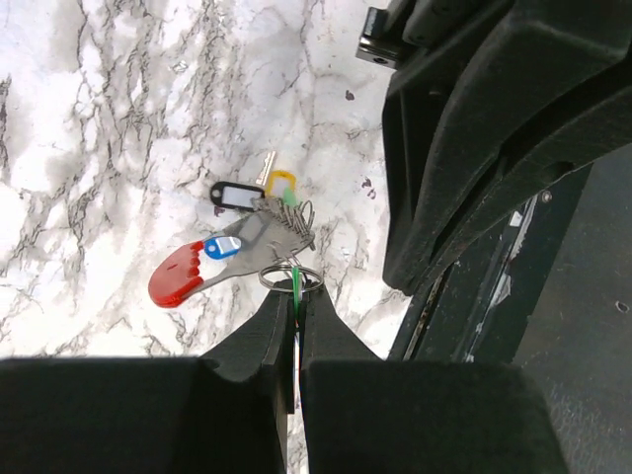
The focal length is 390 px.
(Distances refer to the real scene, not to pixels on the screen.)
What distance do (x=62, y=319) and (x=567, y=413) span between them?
0.574m

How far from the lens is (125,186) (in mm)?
303

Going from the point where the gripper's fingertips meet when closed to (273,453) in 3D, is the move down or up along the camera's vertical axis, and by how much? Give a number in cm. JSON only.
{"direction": "down", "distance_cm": 2.2}

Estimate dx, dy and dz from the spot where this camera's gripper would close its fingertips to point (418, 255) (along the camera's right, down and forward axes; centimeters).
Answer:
(4.4, -1.4, -0.5)

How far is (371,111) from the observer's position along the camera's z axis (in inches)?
13.82

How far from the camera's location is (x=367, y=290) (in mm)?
380

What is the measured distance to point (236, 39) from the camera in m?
0.309

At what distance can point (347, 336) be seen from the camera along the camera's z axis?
92 millimetres

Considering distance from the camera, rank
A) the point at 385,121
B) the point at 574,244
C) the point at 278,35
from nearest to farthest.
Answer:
the point at 385,121 → the point at 278,35 → the point at 574,244

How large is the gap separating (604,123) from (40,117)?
337mm

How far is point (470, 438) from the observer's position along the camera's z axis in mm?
30

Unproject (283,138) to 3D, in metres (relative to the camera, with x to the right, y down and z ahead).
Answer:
(-0.030, -0.089, 0.333)

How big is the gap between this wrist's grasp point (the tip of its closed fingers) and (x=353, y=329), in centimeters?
24.6

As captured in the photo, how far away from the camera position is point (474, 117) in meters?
0.094

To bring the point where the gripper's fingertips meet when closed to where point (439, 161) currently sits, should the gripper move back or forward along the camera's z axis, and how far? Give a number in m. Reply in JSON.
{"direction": "back", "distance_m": 0.038}

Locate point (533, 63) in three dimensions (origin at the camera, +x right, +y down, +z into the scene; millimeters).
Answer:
(42, -35, 75)

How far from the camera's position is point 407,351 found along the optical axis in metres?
0.407

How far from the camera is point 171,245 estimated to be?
320mm

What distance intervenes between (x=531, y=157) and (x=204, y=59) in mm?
279

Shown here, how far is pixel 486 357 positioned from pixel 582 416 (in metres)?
0.191

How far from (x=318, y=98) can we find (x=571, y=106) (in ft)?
0.894

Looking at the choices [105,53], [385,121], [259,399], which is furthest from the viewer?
[105,53]

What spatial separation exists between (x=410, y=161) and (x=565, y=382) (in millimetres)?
478

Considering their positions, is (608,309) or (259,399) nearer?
(259,399)

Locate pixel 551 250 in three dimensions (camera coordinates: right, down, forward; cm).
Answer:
(26.4, 1.0, 43.6)

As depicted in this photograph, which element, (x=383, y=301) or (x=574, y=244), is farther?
(x=574, y=244)

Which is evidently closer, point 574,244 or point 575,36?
point 575,36
